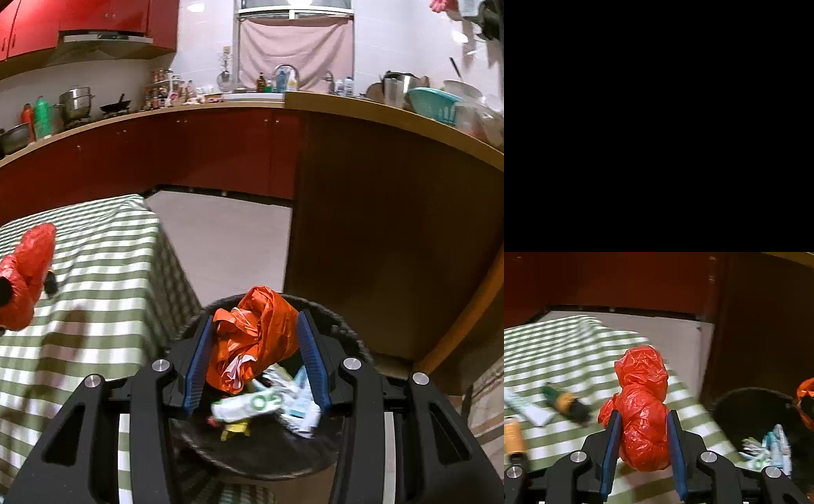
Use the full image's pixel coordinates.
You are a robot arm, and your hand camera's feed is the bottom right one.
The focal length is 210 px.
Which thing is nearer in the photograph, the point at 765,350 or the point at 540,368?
the point at 540,368

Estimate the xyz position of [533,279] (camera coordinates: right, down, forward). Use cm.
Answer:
(-109.7, -85.2, 149.0)

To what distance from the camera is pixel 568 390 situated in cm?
26.0

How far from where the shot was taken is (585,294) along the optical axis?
68.63 inches

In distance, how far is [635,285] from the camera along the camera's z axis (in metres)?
1.633

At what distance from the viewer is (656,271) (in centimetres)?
153.1

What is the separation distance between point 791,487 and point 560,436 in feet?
0.704

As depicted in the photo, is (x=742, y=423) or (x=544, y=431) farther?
(x=742, y=423)

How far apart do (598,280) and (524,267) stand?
26.76 inches

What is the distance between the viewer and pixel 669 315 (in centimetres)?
183.3

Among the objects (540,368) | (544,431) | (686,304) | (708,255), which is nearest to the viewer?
(544,431)

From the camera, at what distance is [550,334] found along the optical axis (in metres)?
0.405

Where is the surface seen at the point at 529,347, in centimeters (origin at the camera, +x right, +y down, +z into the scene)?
(-25.4, -5.6, 36.1)

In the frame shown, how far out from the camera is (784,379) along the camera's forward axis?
66.9 cm

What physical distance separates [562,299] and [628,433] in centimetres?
205.4

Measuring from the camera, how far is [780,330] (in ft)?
1.851

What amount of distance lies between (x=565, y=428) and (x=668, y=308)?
1.664 meters
